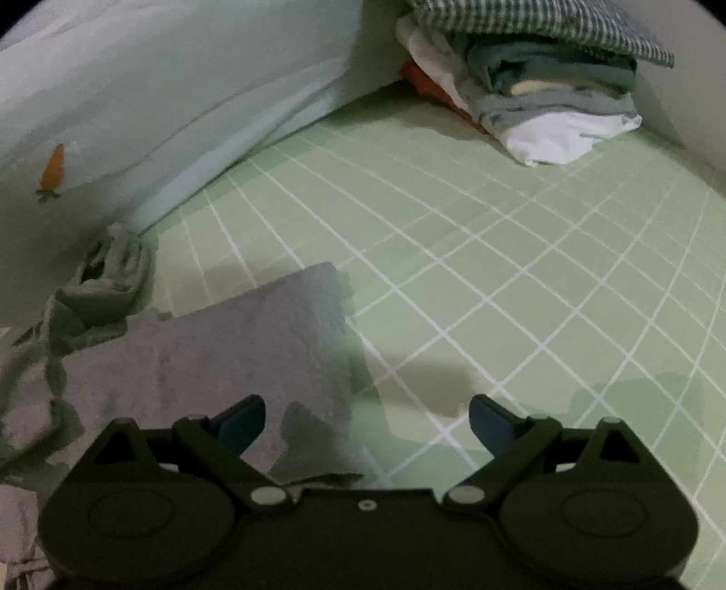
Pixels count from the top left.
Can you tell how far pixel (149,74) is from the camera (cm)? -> 21.9 cm.
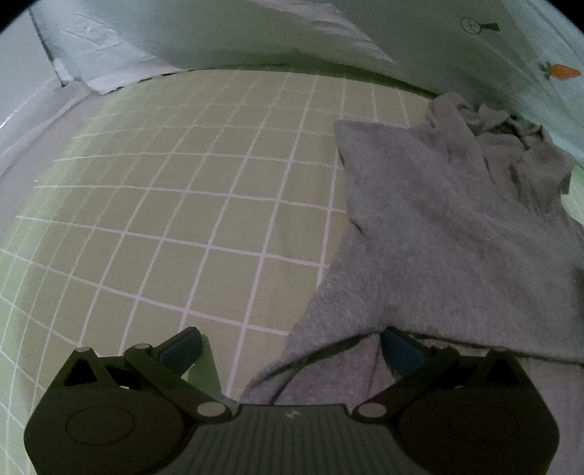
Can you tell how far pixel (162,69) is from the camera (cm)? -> 32.5 cm.
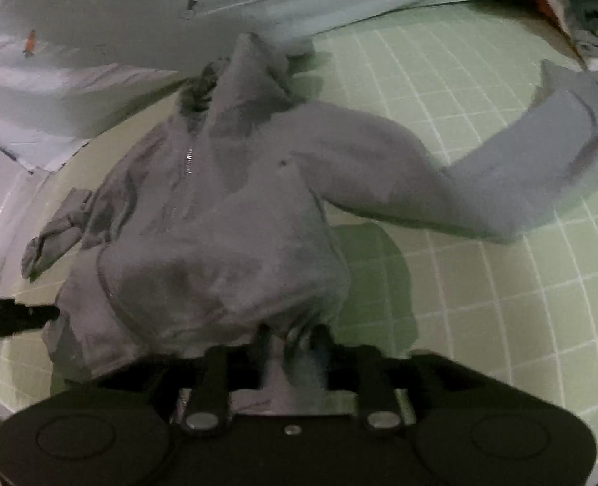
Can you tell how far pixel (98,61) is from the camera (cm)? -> 45.4 cm.
